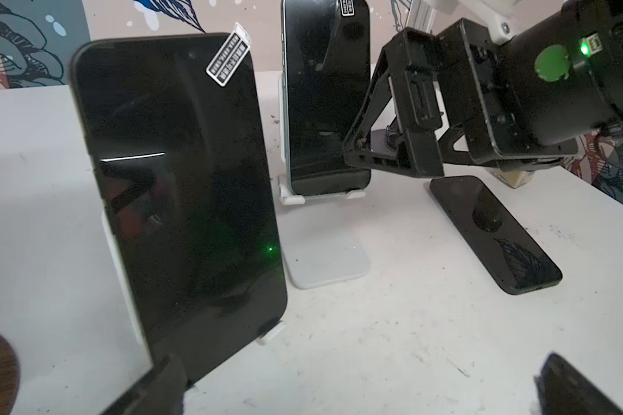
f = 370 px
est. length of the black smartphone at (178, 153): 14.6 cm
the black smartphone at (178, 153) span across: 7.1 cm
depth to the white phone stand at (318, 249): 30.6 cm
